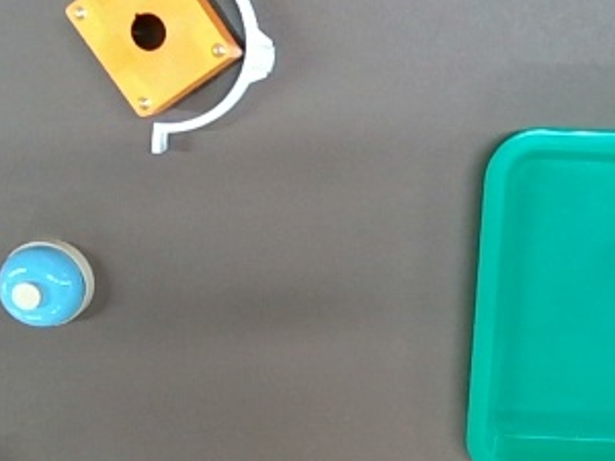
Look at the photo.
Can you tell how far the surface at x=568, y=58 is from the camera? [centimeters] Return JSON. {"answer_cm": 53}
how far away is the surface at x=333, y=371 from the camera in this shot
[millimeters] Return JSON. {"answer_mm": 602}
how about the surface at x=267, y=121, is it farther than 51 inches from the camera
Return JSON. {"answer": false}
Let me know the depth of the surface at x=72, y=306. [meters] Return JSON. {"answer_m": 0.59}
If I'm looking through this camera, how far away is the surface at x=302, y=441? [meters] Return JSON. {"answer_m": 0.62}
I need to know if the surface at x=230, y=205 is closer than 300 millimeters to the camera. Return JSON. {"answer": false}
